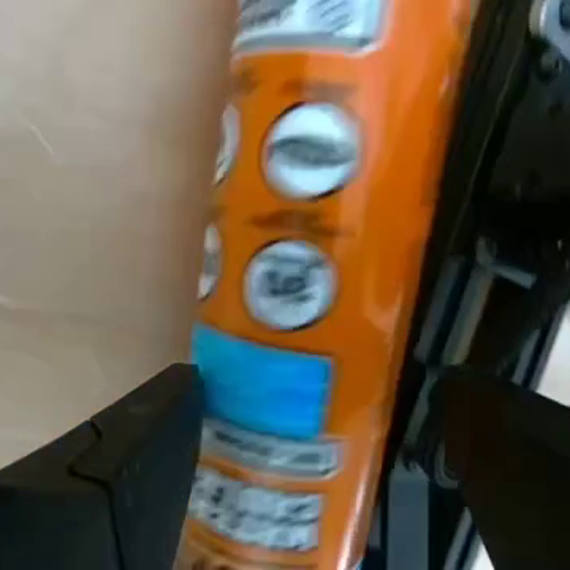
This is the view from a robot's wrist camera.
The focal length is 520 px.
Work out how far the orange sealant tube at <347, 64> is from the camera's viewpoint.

The depth is 0.089 m.

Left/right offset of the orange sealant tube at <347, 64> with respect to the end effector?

Looks like 0.003 m right.

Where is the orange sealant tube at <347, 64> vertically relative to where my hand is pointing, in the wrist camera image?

Just 0.060 m up.

